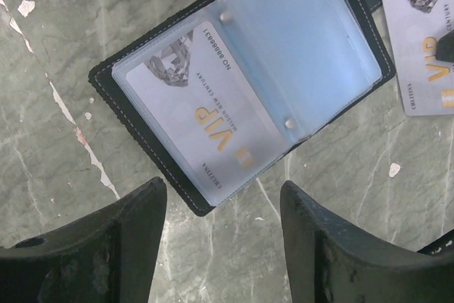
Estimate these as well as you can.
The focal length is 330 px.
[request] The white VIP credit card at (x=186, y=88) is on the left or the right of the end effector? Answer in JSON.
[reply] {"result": "left"}
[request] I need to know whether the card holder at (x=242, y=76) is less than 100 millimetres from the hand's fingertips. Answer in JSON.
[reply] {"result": true}
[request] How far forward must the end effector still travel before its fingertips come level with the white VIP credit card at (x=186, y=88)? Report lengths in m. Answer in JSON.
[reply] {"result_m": 0.055}
